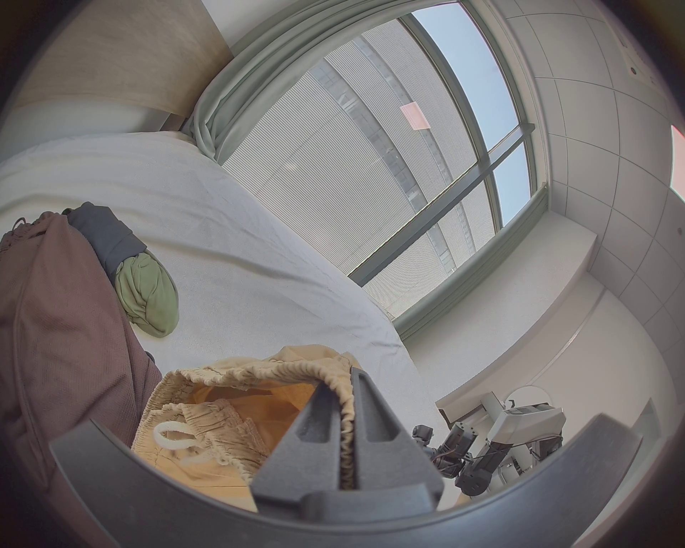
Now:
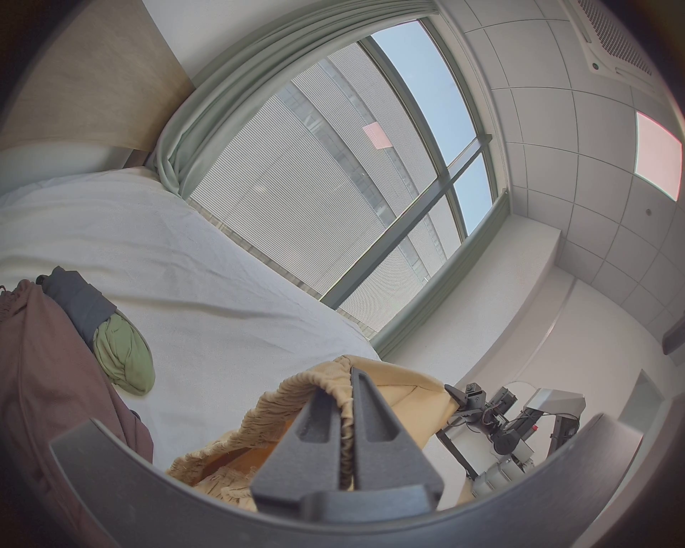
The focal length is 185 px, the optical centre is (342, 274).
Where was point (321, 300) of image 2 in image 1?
[348, 276]
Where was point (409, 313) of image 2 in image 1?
[435, 299]
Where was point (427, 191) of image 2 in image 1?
[463, 177]
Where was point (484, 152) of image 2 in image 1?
[526, 141]
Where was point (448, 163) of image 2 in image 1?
[489, 148]
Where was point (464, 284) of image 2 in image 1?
[494, 277]
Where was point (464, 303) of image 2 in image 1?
[492, 297]
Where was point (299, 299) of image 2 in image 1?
[328, 271]
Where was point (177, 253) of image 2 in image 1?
[213, 209]
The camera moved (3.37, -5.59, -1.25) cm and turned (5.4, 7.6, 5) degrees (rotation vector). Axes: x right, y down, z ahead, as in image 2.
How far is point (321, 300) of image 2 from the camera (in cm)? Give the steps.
In image 1: (348, 276)
Lens distortion: small
Corrected for the turn = (348, 276) rotated by (-5.4, -7.6, -5) degrees = (324, 294)
Disparity in y = 294 - 300 = -6 px, too small to triangulate
Estimated depth ≈ 161.6 cm
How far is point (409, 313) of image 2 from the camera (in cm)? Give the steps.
In image 1: (435, 299)
Lens distortion: small
Corrected for the turn = (435, 299) rotated by (-5.4, -7.6, -5) degrees = (410, 308)
Disparity in y = 308 - 313 = -5 px, too small to triangulate
Estimated depth ≈ 186.1 cm
